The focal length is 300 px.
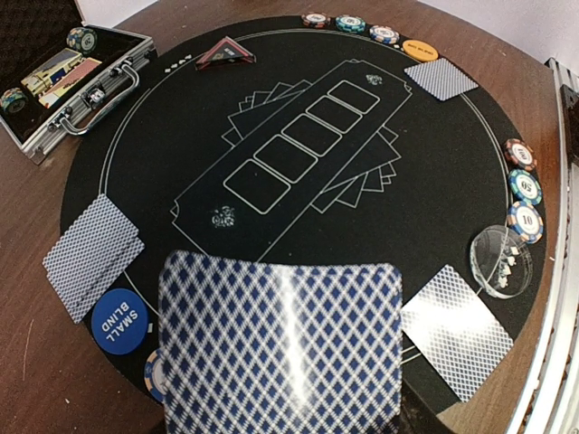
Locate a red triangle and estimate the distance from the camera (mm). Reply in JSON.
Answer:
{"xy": [224, 54], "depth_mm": 309}

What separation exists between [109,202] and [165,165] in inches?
2.35

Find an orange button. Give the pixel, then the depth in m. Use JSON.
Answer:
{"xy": [421, 50], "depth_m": 0.330}

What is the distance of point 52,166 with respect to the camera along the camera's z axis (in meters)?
0.25

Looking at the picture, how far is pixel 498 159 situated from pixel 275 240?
0.23 metres

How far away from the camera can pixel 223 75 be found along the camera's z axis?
0.985ft

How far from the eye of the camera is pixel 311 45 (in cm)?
32.7

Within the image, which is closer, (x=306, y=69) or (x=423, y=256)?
(x=423, y=256)

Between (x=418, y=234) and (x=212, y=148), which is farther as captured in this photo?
(x=212, y=148)

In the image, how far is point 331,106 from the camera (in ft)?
0.91

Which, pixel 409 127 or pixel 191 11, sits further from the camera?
pixel 191 11

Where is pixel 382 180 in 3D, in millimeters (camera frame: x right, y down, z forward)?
(69, -37, 240)

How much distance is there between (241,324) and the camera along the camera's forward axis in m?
0.06

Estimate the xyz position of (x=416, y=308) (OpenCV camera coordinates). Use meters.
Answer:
(0.082, 0.057, 0.193)

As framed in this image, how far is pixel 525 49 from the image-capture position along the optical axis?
0.39m

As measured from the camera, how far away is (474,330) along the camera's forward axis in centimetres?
18.5

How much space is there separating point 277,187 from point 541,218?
0.25 m

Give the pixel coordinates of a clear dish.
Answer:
[501, 260]

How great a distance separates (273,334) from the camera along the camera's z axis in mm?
63

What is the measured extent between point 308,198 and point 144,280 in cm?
13.8
